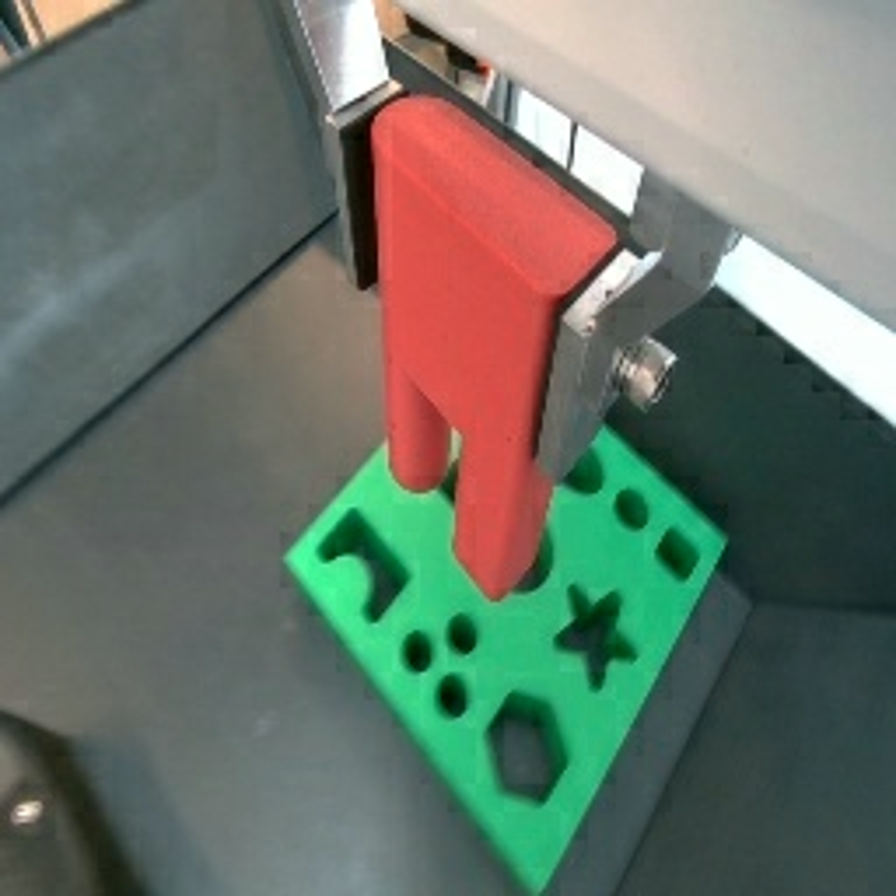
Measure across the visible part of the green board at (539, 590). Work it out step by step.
True size ≈ 23.3 cm
Opposite edges: (407, 723), (657, 473)
Size in the image = sqrt((657 - 407)^2 + (723 - 473)^2) = 354 px
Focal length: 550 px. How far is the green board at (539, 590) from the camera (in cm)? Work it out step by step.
Distance = focal length * true size / size in the image = 550 * 23.3 / 354 = 36.2 cm
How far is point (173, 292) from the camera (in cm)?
51.3
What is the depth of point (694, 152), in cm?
6.7
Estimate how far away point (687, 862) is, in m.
0.338
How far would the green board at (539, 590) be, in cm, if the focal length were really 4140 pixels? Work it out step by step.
Distance = focal length * true size / size in the image = 4140 * 23.3 / 354 = 272.5 cm
